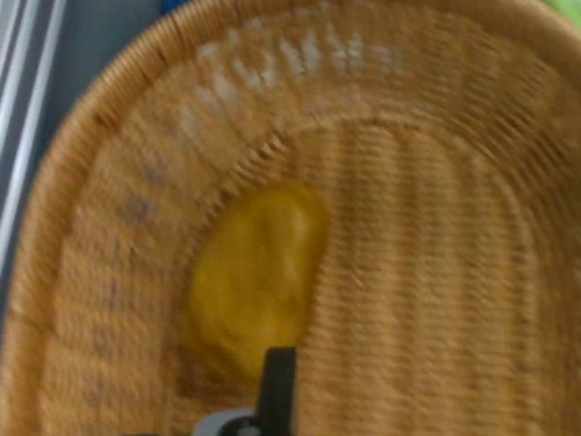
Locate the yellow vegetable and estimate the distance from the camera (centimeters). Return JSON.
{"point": [253, 280], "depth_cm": 35.4}
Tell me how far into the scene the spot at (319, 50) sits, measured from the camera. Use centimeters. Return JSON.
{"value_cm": 41.2}
